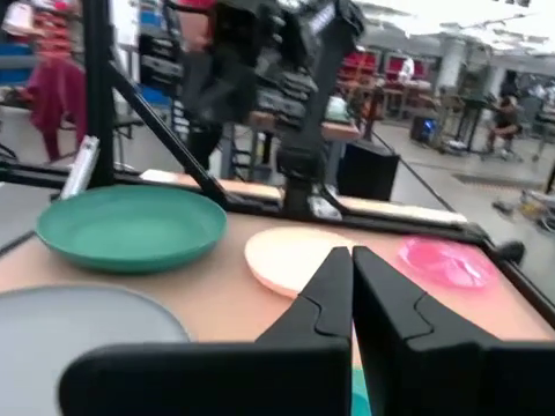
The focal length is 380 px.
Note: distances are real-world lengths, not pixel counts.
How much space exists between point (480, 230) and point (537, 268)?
254.3 cm

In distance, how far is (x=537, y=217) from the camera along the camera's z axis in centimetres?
359.6

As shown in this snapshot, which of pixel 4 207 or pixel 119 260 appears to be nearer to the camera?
pixel 119 260

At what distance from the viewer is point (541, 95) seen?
4.295 metres

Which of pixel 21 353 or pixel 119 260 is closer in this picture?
pixel 21 353

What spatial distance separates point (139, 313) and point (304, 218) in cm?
36.4

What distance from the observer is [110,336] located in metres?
0.376

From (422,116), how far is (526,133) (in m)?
1.308

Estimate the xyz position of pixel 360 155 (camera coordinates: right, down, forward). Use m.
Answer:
(0.631, -0.400, 2.823)

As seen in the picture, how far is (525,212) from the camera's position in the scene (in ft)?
12.184

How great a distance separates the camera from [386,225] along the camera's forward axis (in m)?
0.702

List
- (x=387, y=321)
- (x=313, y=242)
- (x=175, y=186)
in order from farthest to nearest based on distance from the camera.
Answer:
(x=175, y=186) → (x=313, y=242) → (x=387, y=321)

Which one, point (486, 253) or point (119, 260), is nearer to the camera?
point (119, 260)

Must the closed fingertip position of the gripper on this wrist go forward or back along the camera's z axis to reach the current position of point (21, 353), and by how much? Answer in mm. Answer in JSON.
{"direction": "forward", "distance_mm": 242}

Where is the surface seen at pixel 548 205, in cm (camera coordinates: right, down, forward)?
(284.8, -3.1, 369.8)

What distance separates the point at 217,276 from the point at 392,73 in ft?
15.568

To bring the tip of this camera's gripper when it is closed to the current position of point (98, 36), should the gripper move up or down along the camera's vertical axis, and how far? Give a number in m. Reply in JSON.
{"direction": "up", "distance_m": 0.304}

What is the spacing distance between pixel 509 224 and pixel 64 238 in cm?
376.4

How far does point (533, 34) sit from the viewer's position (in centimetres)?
407.2

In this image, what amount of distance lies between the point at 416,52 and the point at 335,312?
5.140 meters

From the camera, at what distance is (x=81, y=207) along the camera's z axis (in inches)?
23.73

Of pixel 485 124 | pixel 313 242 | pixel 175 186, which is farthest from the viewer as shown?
pixel 485 124

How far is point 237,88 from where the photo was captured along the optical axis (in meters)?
0.348

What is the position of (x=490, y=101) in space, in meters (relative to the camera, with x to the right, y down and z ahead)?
(2.685, -1.349, 4.506)

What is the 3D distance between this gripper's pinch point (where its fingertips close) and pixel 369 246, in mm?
549

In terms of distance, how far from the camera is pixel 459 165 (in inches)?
186.47

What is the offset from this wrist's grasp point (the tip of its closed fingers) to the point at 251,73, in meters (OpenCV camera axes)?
(-0.044, -0.146, 0.252)
